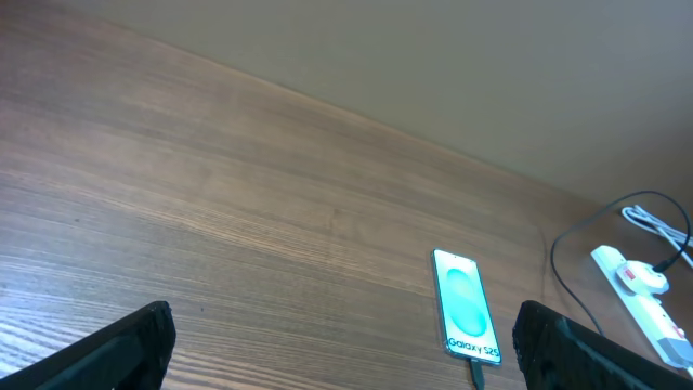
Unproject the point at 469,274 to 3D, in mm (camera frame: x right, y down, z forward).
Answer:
(163, 105, 469)

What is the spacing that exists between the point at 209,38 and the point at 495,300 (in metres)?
0.61

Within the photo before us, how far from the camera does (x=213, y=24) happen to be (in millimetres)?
589

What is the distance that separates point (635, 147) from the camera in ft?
2.37

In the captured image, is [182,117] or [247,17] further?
[247,17]

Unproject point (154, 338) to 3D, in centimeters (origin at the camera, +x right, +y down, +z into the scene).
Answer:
(-4.7, 3.5, 8.5)

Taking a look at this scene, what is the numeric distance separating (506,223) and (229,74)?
550 millimetres

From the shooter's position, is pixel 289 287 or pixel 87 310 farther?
pixel 289 287

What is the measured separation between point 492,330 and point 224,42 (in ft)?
1.99

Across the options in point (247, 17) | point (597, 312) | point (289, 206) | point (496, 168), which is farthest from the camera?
point (496, 168)

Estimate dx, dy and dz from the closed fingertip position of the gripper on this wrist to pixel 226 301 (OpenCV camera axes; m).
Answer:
(-0.111, 0.065, 0.231)

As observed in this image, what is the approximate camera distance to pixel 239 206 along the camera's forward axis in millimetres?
413

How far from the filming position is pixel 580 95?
65.1 cm

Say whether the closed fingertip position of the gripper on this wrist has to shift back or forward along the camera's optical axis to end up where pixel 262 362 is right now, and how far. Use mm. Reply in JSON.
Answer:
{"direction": "forward", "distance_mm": 205}

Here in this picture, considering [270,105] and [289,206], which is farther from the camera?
[270,105]

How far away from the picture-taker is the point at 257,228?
40.1 centimetres

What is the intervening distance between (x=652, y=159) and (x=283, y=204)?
0.80 meters

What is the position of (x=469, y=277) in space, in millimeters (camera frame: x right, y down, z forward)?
(162, 108, 464)

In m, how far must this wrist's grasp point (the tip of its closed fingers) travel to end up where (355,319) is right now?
0.28

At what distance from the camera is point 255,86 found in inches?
24.32

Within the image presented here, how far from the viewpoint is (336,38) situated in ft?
1.96

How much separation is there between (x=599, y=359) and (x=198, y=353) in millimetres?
296

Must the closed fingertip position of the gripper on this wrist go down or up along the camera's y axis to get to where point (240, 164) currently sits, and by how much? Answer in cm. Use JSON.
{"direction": "up", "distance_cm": 7.6}

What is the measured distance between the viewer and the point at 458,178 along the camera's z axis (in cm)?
65.9

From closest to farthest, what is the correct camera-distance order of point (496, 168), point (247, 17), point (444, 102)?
point (247, 17), point (444, 102), point (496, 168)

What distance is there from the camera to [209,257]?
1.152 feet
